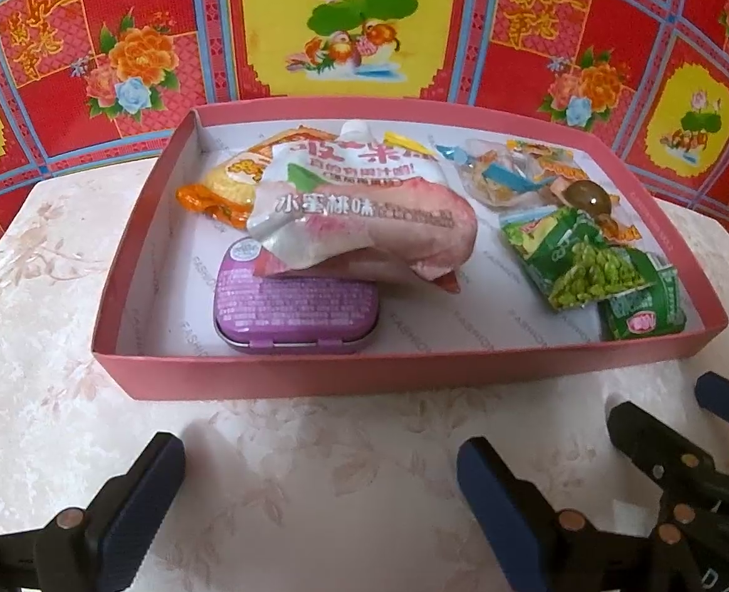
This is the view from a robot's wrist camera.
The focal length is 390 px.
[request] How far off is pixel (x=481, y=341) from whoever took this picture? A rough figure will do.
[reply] From the lens, pixel (x=481, y=341) is about 145 millimeters away.
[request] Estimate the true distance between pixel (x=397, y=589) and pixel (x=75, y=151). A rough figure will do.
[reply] Measured in 3D, the distance from pixel (x=397, y=589) to pixel (x=75, y=151) is 303 millimeters.
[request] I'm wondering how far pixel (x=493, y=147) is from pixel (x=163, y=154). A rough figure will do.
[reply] The estimated distance from pixel (x=493, y=147) to pixel (x=163, y=154) is 205 millimeters.
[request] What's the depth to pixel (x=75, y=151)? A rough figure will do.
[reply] From where the picture was taken, pixel (x=75, y=151) is about 197 millimeters away.
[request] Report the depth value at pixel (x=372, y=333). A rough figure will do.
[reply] Along the camera's viewing axis, pixel (x=372, y=333) is 142 millimeters out.
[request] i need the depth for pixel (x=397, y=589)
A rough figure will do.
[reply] By my estimate, pixel (x=397, y=589) is 88 millimeters from the camera.
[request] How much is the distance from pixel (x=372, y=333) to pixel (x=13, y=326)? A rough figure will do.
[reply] Straight-line distance, pixel (x=372, y=333) to pixel (x=13, y=326): 167 millimeters.
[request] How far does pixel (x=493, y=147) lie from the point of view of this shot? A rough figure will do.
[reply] From the lens, pixel (x=493, y=147) is about 241 millimeters away.
